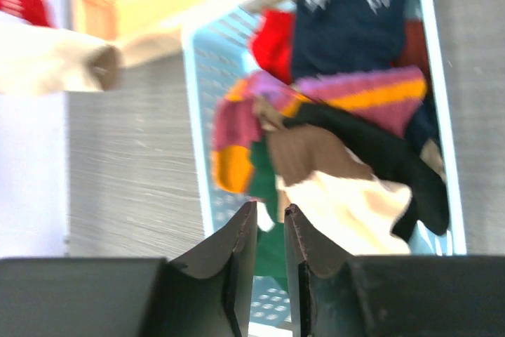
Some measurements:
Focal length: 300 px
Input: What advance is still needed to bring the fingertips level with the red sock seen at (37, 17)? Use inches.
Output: Around 9.8 inches to go.
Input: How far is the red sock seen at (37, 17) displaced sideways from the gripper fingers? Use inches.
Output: 9.7 inches left.
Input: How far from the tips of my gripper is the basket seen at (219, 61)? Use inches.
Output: 8.6 inches away.
